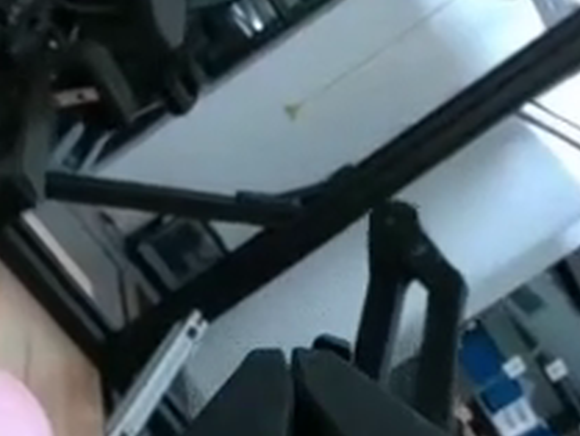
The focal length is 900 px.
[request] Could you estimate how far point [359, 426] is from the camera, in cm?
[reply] About 8.3 centimeters from the camera.
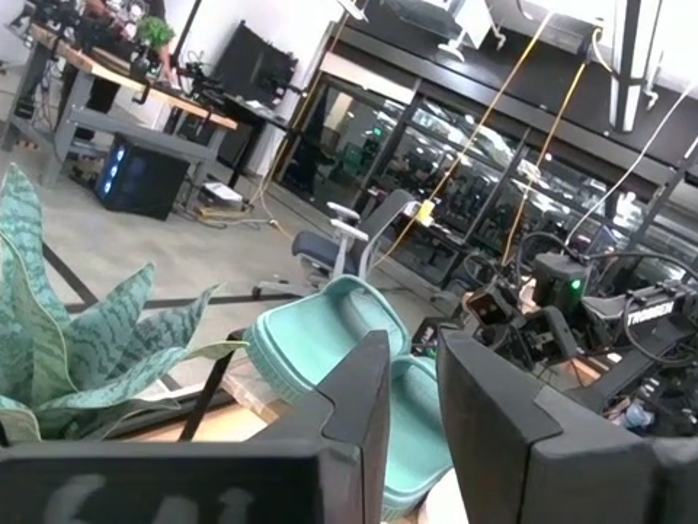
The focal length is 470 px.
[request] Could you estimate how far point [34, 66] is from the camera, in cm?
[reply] About 338.1 centimeters from the camera.
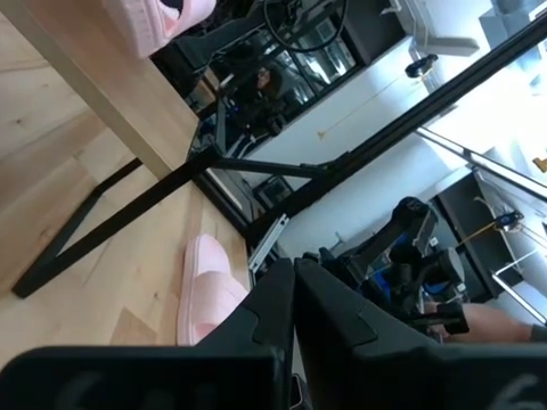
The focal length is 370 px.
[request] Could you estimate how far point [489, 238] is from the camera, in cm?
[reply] About 414.1 centimeters from the camera.
